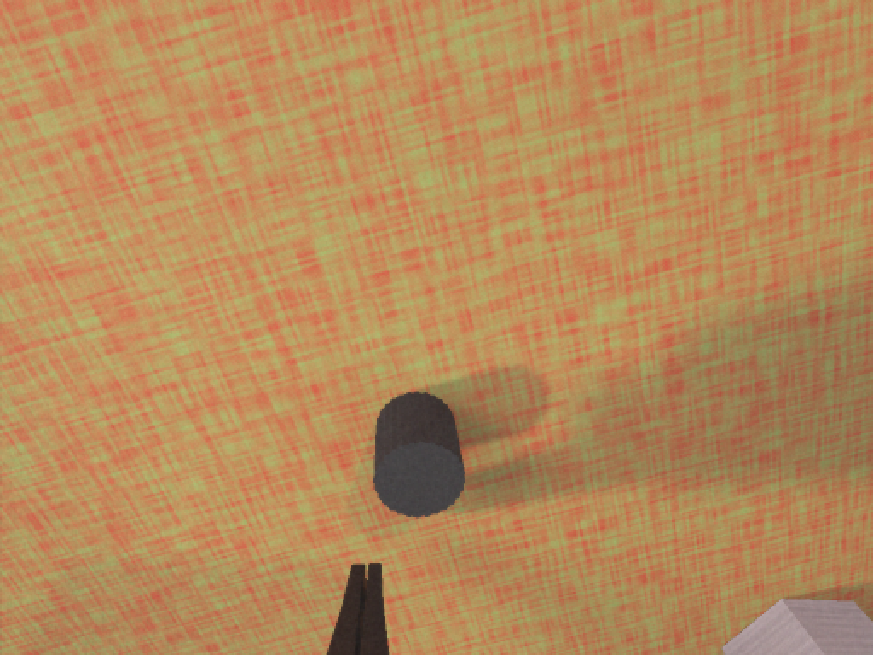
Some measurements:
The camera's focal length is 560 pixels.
Input: State the distance between the gripper fingertips and the cap at x=418, y=456. No need to be exact.
Output: 3 cm from the fingertips.
Input: Is the spot at x=9, y=452 left or right of the gripper, and by how much? No need to be exact.
Output: Looks like 8 cm to the left.
Input: Do we move right or left to line up with the spot at x=742, y=406?
Output: Right, as far as I can tell.
Input: How far apart are the fingertips and the spot at x=641, y=597? No need to be exact.
Output: Close to 8 cm.
